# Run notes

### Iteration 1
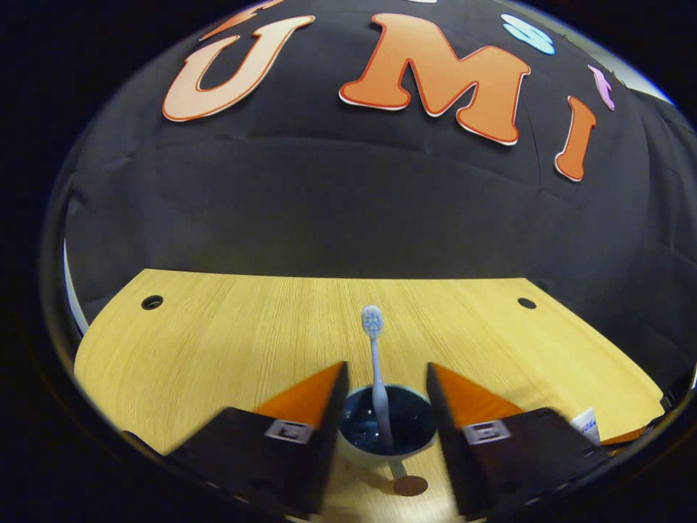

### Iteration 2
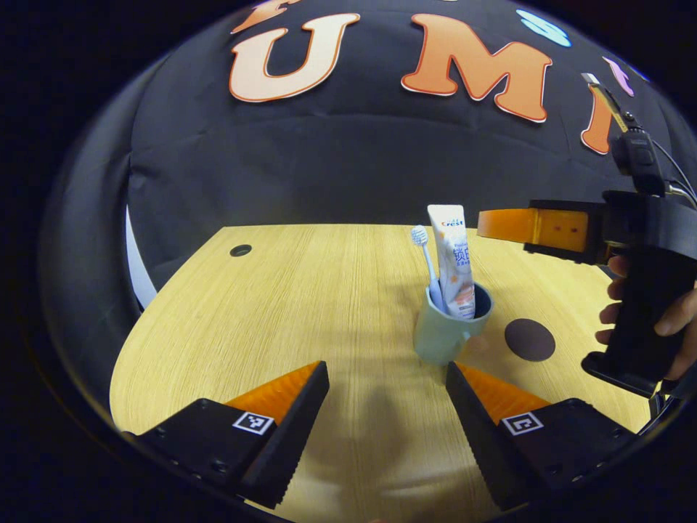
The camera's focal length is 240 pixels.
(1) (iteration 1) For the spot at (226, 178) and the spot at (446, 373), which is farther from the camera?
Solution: The spot at (226, 178)
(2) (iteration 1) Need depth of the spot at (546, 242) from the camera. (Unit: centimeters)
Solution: 54 centimeters
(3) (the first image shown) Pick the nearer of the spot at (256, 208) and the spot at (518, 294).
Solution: The spot at (256, 208)
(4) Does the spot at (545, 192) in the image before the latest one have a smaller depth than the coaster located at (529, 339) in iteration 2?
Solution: No
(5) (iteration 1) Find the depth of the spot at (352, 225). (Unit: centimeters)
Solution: 47 centimeters
